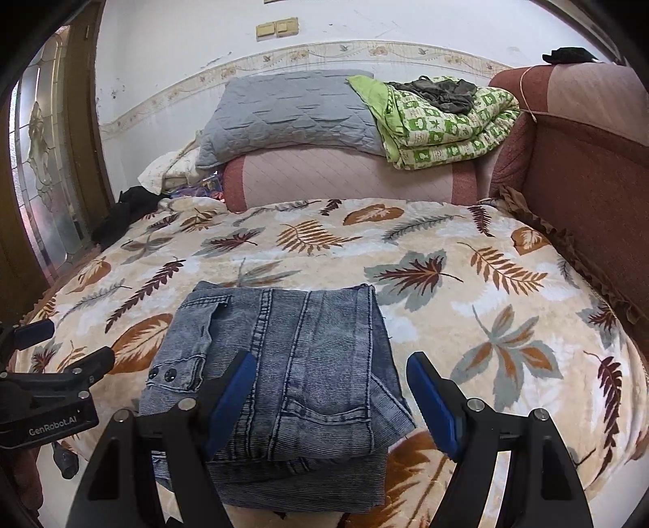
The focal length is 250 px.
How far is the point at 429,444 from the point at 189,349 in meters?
0.228

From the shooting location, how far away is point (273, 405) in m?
0.168

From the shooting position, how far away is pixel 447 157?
54.1 centimetres

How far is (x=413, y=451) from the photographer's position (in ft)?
0.536

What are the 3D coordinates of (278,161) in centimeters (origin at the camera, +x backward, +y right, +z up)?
(-66.1, -15.1, 36.9)

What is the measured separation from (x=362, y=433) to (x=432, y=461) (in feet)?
0.237

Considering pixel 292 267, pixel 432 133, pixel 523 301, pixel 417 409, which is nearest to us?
pixel 417 409

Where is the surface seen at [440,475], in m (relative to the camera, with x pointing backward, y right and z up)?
(-0.141, 0.088, -0.150)

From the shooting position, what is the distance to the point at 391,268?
38.1cm

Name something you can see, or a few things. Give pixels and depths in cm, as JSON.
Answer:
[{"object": "grey quilted pillow", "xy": [284, 109], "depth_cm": 58.4}, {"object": "pink upholstered bolster", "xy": [344, 179], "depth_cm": 65.5}, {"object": "green patterned quilt", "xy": [446, 122], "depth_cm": 46.5}, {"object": "washed grey-blue denim pants", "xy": [291, 358], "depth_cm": 20.3}]

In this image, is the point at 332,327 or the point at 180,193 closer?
the point at 332,327

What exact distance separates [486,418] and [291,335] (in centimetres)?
17.7

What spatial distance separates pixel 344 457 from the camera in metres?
0.139

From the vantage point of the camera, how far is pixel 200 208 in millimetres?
685

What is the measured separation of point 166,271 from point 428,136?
655mm

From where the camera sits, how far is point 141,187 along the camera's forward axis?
0.690 meters

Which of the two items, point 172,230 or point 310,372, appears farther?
point 172,230

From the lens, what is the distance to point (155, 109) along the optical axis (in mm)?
745
